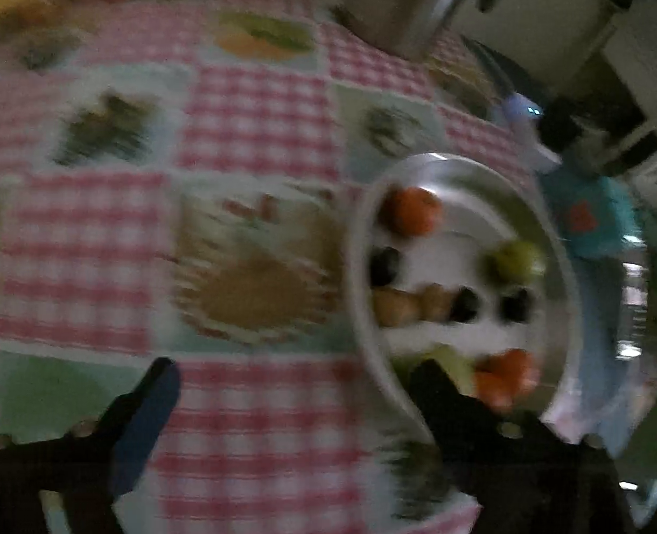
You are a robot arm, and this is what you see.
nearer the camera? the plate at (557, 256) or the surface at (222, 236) surface at (222, 236)
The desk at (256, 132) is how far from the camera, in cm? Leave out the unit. 23.3
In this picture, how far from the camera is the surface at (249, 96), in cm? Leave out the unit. 24.4
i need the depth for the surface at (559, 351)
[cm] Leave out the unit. 23.6
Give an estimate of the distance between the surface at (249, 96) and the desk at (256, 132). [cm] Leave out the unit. 4.3
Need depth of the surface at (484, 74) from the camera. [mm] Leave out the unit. 402
